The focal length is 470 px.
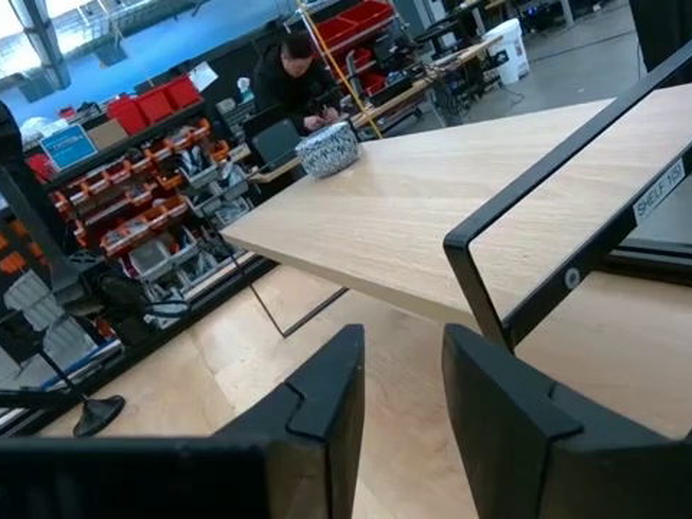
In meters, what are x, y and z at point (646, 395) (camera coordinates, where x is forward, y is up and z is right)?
(0.264, -0.079, 0.174)

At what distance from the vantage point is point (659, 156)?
0.621 ft

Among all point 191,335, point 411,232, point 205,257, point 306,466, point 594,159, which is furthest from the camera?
point 205,257

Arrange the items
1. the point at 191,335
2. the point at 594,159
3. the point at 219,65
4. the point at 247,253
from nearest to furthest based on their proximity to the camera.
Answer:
the point at 594,159 → the point at 191,335 → the point at 247,253 → the point at 219,65

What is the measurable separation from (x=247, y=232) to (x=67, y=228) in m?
0.40

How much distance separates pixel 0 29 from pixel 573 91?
4.14 meters

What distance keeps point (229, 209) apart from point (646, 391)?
219.0 centimetres

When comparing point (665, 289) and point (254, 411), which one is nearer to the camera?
point (254, 411)

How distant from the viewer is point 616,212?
0.17m

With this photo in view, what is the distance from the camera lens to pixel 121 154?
7.023 ft

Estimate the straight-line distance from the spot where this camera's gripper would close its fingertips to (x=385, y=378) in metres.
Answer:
0.30

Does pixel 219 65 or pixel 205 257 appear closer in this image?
pixel 205 257

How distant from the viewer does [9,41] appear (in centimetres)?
352.5

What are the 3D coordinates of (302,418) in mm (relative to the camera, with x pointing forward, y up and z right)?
(63, -21, -6)

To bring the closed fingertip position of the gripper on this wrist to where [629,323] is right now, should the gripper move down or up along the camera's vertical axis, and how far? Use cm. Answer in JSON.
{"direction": "down", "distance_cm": 2.5}

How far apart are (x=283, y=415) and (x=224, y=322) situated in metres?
0.65

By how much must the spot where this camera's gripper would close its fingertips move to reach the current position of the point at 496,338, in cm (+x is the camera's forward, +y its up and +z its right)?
(4.2, -0.6, 3.7)

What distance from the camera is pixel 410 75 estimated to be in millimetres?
2922

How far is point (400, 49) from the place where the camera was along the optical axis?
339.0 centimetres

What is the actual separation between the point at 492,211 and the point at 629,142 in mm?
115

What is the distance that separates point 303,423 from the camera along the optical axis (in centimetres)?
6.2

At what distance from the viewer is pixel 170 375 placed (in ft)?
2.01

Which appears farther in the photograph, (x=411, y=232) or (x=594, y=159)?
(x=411, y=232)

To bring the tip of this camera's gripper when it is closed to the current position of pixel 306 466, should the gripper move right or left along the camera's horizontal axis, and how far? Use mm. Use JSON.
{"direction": "left", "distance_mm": 17}

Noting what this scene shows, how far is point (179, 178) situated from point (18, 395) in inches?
67.95

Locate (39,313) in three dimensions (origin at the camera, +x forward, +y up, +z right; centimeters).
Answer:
(239.8, -27.8, -157.0)

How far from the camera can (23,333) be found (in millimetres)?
584
